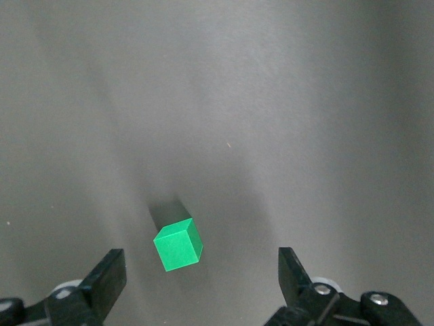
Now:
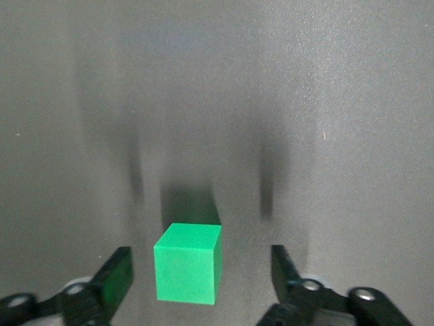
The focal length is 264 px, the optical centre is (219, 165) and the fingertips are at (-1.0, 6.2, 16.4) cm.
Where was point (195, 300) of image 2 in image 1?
[188, 263]
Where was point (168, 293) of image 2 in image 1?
[171, 265]
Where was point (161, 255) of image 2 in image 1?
[160, 244]
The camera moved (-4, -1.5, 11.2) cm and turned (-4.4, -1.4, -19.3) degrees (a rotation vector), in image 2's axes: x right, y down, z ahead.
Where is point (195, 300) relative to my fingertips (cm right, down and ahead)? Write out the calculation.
Same point in image 1: (188, 263)
Lens distortion: small
Without the rotation = (188, 263) rotated by (4.4, 1.4, 19.3) degrees = (169, 226)
Shift in y = 226 − 300 = -74 px
Pixels from centre = 226 − 165 = 61 px
Depth = (focal length × move down − pixels from centre × move ahead) ÷ shift = (264 × (-1.5) − 61 × 11.2) ÷ (-74) = (-396 − 683.2) ÷ (-74) = -1079.2 ÷ (-74) = 14.6 cm
Right of the camera = (x − centre x) × depth ÷ focal length = (195 − 219) × 14.6 ÷ 264 = -1.3 cm
Down from the camera = (y − centre y) × depth ÷ focal length = (300 − 165) × 14.6 ÷ 264 = 7.5 cm
Offset = (right, down, depth) − fingertips = (-1.3, 7.5, 14.6) − (-1.0, 6.2, 16.4) = (-0.3, 1.3, -1.8) cm
Between the fingers? maybe
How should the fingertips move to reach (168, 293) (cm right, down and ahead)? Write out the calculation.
Same point in image 1: (171, 265)
Lens distortion: small
Without the rotation = (171, 265) rotated by (4.4, 1.4, 19.3) degrees = (152, 223)
Shift in y = 223 − 293 = -70 px
Pixels from centre = 223 − 165 = 58 px
Depth = (focal length × move down − pixels from centre × move ahead) ÷ shift = (264 × (-1.5) − 58 × 11.2) ÷ (-70) = (-396 − 649.6) ÷ (-70) = -1045.6 ÷ (-70) = 14.9 cm
Right of the camera = (x − centre x) × depth ÷ focal length = (168 − 219) × 14.9 ÷ 264 = -2.9 cm
Down from the camera = (y − centre y) × depth ÷ focal length = (293 − 165) × 14.9 ÷ 264 = 7.2 cm
Offset = (right, down, depth) − fingertips = (-2.9, 7.2, 14.9) − (-1.0, 6.2, 16.4) = (-1.9, 1.0, -1.5) cm
Between the fingers? yes
